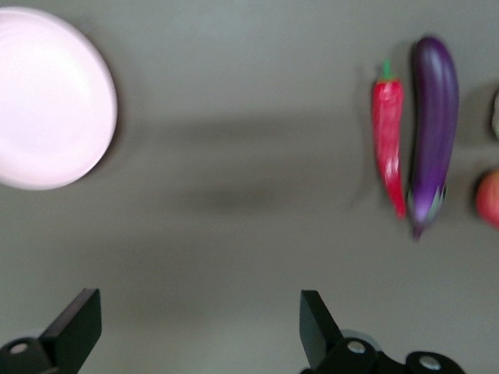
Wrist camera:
**Which half of the picture would contain the red chili pepper at <386, 109>, right or left, after a flip that keeps the top and bottom edges where they are?
(A) right
(B) left**
B

**In a left-right mirrored copy of this photo, which side shows the pink plate at <30, 108>, left or right?
(A) right
(B) left**
A

